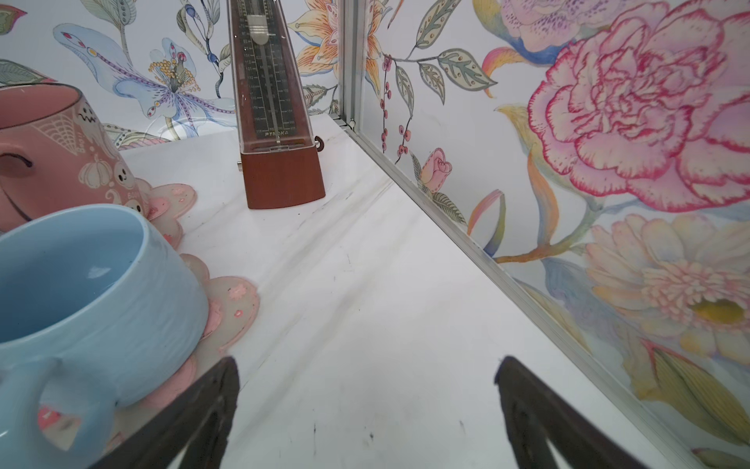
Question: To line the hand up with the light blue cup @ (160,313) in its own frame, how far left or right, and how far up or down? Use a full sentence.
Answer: The gripper should go 12.5 cm to the left and 3.3 cm down.

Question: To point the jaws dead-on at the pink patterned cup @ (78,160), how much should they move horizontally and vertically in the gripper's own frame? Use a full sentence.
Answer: It's 22.5 cm to the left and 3.4 cm up in the gripper's frame.

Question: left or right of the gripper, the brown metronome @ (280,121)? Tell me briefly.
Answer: From what I can see, left.

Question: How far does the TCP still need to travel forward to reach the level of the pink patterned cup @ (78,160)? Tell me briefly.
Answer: 14.7 cm from the fingertips.

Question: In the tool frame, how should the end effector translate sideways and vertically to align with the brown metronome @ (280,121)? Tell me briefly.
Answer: You'd move 8.5 cm to the left and 5.2 cm up.

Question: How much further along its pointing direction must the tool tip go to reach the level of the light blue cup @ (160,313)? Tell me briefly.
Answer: The light blue cup @ (160,313) is 6.1 cm ahead.

